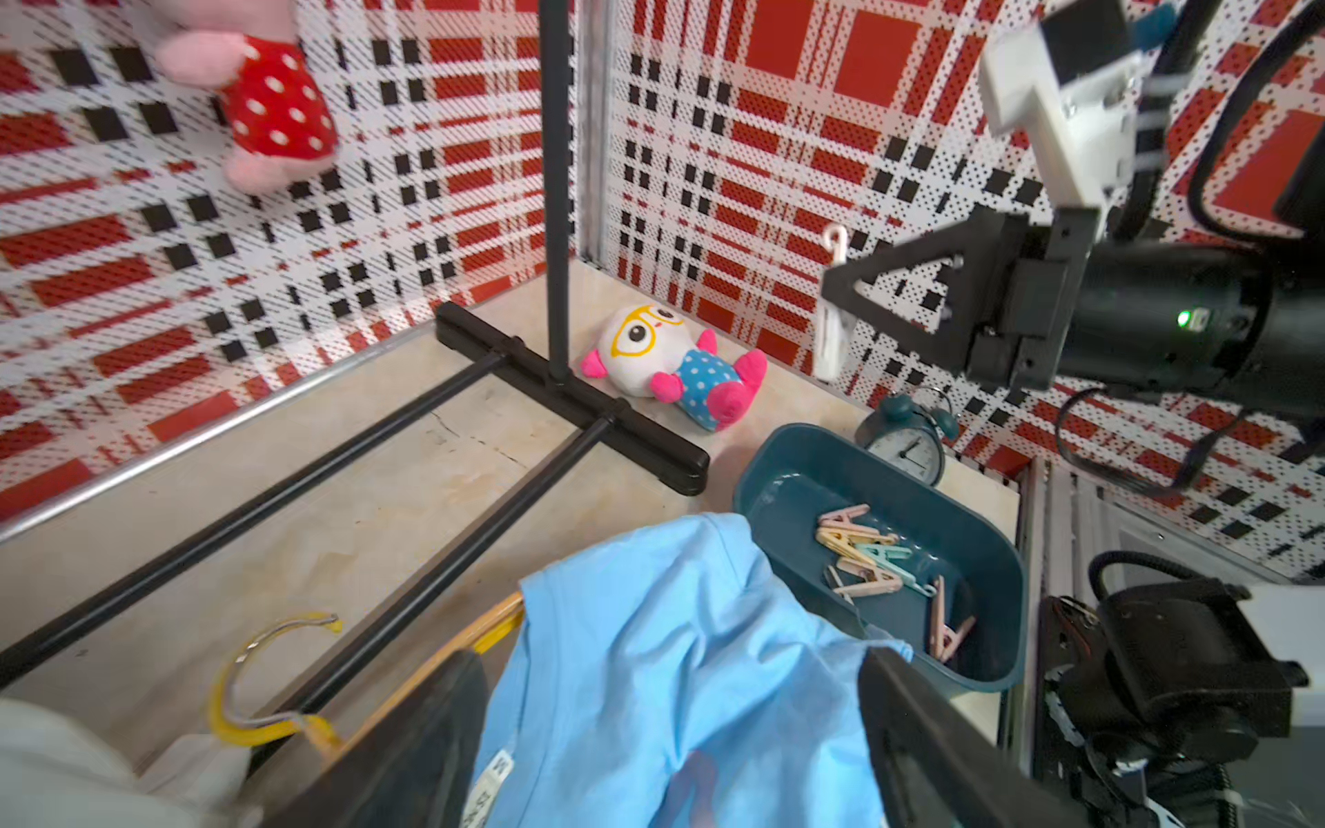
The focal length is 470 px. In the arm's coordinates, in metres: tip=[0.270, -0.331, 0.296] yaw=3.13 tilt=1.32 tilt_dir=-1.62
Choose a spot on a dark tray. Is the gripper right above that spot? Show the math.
Dark tray: at (1004, 573)
Going straight down, the gripper lands: below the image
Gap right in the image ≈ 0.333 m
Gap up in the image ≈ 0.181 m
Image right, in the arm's axes = (cos(yaw), sin(yaw)) = (cos(3.13), sin(3.13)) = (-1.000, 0.012)
Image up, in the arm's axes = (-sin(yaw), cos(yaw)) = (-0.012, -1.000)
Move = gap right × image right + gap up × image up = 0.333 × (-1.000, 0.012) + 0.181 × (-0.012, -1.000) = (-0.335, -0.177) m
Target = tip + move = (0.270, -0.331) + (-0.335, -0.177) = (-0.065, -0.508) m
Length of the move = √((-0.335)² + (-0.177)²) = 0.379 m
Lined up (within 0.02 m)? 0.379 ≥ 0.02, so no
